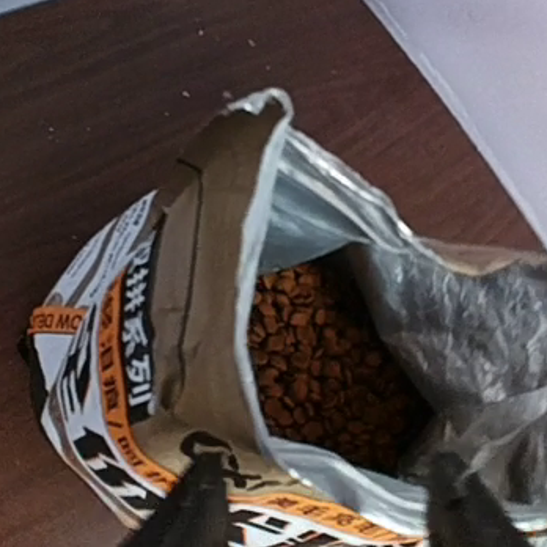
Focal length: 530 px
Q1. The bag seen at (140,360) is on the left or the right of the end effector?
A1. Left

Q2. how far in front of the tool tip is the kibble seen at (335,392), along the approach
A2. 115 millimeters

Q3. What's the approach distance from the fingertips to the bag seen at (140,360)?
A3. 40 millimeters

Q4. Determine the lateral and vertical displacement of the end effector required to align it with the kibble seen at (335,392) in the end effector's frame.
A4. 3 millimeters right, then 88 millimeters down

